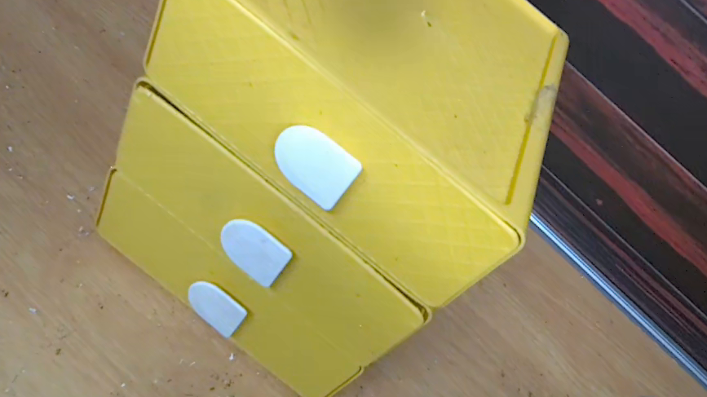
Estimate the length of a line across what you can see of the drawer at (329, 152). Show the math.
Real size ≈ 18.7 cm
Edges: (159, 15), (483, 276)
Size in the image = sqrt((483 - 159)^2 + (276 - 15)^2) = 416 px
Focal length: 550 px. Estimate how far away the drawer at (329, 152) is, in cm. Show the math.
Depth = focal length * real size / size in the image = 550 * 18.7 / 416 = 24.7 cm
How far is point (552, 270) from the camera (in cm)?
59.8
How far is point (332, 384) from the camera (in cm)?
34.9
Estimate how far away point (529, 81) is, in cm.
32.8
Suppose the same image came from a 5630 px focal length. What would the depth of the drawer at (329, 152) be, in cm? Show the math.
Depth = focal length * real size / size in the image = 5630 * 18.7 / 416 = 253.1 cm
